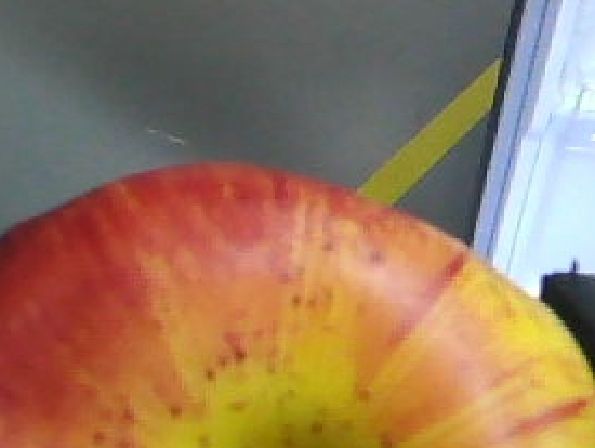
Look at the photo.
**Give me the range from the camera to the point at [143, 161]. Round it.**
1.6 m

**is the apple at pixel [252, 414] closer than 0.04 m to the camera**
no

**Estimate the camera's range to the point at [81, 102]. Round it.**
1.7 m

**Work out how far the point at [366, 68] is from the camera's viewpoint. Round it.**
1.7 m

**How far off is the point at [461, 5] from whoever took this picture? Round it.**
1.8 m

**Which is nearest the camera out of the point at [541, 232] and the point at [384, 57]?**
the point at [541, 232]

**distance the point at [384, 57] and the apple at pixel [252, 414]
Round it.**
1.7 m

